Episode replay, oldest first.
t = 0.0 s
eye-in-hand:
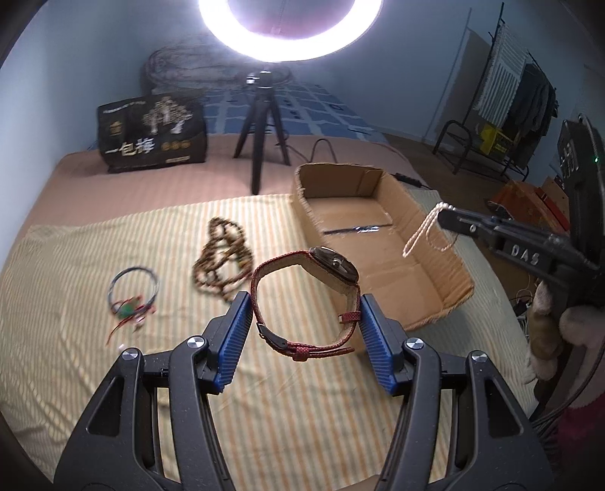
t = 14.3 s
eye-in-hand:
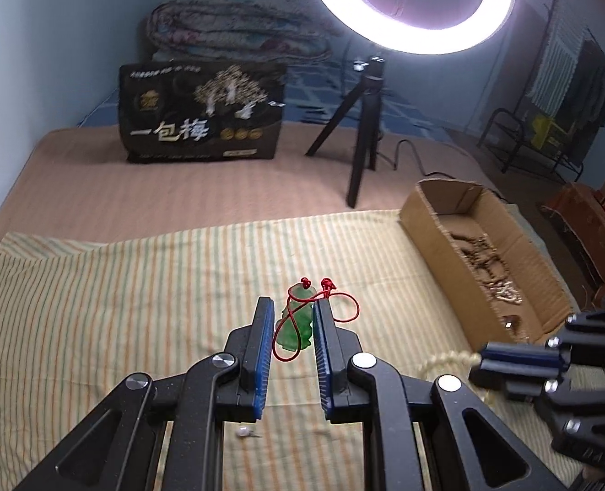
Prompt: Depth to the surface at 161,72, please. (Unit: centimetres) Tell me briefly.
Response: 28.0 centimeters or so.

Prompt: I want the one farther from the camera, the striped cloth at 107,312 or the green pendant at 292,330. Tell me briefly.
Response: The striped cloth is deeper.

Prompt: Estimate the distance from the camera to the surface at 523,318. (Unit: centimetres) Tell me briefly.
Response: It's roughly 28.3 centimeters from the lens.

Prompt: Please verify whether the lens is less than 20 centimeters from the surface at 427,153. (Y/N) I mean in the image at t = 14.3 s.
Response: N

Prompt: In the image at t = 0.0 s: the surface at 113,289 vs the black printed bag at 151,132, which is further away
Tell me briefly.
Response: The black printed bag at 151,132 is the farther one.

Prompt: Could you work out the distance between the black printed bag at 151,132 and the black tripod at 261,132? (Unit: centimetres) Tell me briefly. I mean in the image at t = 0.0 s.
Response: Around 21.9 centimeters.

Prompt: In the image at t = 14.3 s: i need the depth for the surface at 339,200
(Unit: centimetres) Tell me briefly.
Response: 37.8 centimeters, roughly.

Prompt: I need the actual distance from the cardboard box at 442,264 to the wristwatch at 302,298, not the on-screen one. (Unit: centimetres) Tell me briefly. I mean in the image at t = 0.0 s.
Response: My estimate is 19.7 centimeters.

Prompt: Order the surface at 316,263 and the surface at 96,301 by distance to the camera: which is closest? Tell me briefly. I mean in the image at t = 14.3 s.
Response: I'd say the surface at 96,301.

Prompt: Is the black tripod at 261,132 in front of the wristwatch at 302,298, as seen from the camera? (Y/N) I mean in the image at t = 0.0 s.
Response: N

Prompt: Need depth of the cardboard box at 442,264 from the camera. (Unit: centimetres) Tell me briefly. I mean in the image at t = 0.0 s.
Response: Roughly 28.0 centimeters.

